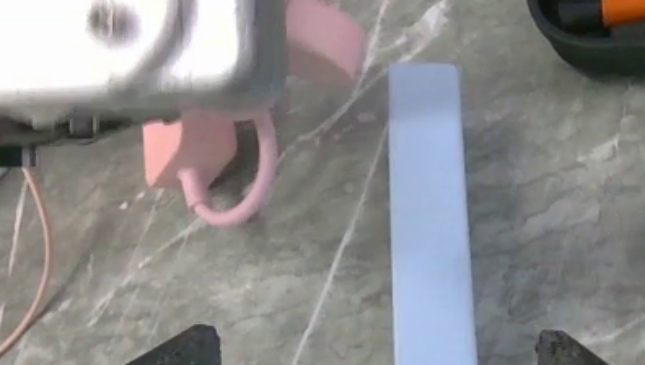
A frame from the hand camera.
- the spot at pixel <456, 220> distance to camera (meters): 0.238
- viewer distance to the spot at pixel <293, 111> (meters): 0.343
- estimated depth of the spot at pixel <90, 150> (meters): 0.392
- Euclidean distance the spot at pixel <90, 150> to the spot at pixel <430, 145> (meters): 0.213
